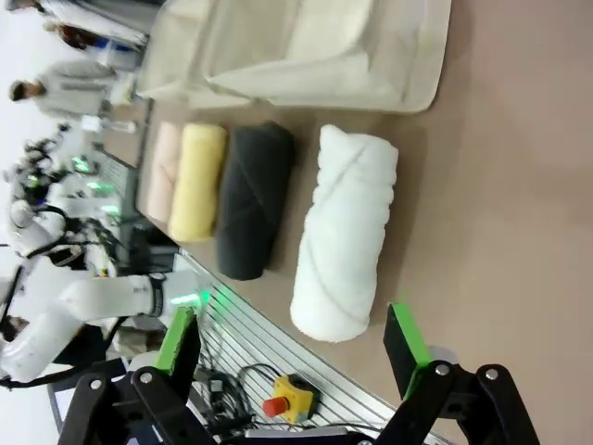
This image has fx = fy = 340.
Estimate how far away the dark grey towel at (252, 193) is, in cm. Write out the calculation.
Physical size ≈ 21.2 cm
Endpoints: (237, 279), (266, 122)
Size in the image = √((266 - 237)² + (279 - 122)²) = 160 px
Depth = focal length × physical size / size in the image = 340 × 21.2 / 160 = 45.0 cm
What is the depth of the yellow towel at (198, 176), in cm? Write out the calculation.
Physical size ≈ 20.9 cm
Endpoints: (189, 241), (206, 124)
Size in the image = √((206 - 189)² + (241 - 124)²) = 118 px
Depth = focal length × physical size / size in the image = 340 × 20.9 / 118 = 60.2 cm
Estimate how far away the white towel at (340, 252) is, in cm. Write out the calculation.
Physical size ≈ 20.3 cm
Endpoints: (324, 341), (362, 135)
Size in the image = √((362 - 324)² + (341 - 135)²) = 209 px
Depth = focal length × physical size / size in the image = 340 × 20.3 / 209 = 33.0 cm
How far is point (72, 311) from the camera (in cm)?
69.1
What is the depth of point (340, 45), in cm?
39.8
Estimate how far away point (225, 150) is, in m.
0.593
